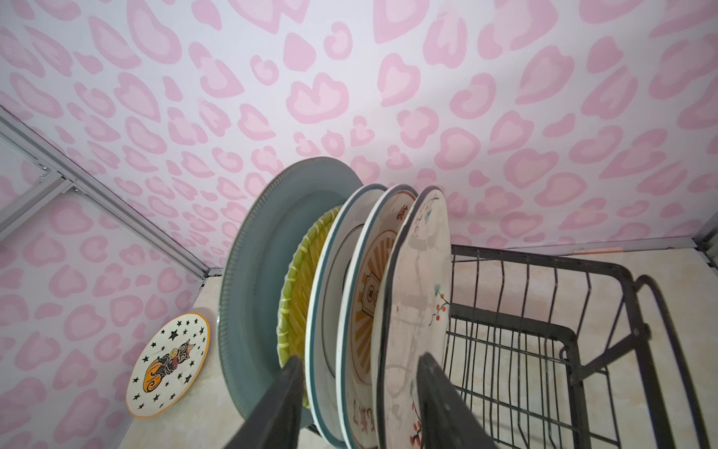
do the fingertips overshoot the teal-grey plate at (318, 183) when the gripper goes 0.074 m forward?

No

if the gripper shifts left, is it moving away from the teal-grey plate at (318, 183)?

No

In camera terms, the target is the white plate at (335, 257): what left/right, up/down and forward/back move should the teal-grey plate at (318, 183) make to get there?

Right by 0.020 m, down by 0.053 m, back by 0.062 m

